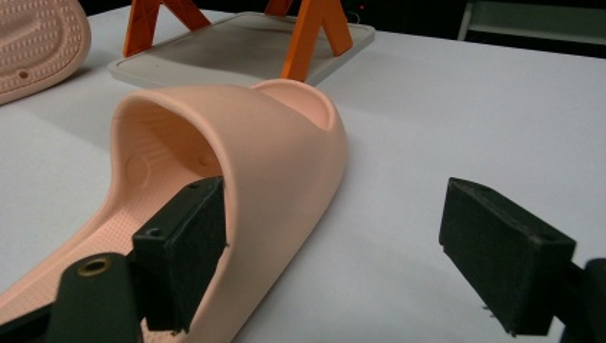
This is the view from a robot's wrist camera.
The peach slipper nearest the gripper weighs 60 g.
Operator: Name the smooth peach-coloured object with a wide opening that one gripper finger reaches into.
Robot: It is a slip-on slipper.
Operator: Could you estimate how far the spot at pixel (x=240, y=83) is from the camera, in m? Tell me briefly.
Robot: Somewhere near 0.308 m.
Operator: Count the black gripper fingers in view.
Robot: There are two black gripper fingers.
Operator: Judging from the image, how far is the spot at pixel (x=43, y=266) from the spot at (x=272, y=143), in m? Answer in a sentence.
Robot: It comes to 0.114 m.
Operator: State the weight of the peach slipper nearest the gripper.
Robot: The slipper weighs 60 g.
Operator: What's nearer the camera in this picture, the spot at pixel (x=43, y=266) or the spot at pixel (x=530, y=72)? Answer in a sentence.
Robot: It looks like the spot at pixel (x=43, y=266) is nearer.
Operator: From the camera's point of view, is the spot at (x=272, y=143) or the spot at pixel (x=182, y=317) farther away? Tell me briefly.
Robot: The spot at (x=272, y=143), I'd say.
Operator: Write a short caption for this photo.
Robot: A robot gripper straddles the side of a peach slipper on a white table, with an orange-legged object behind it.
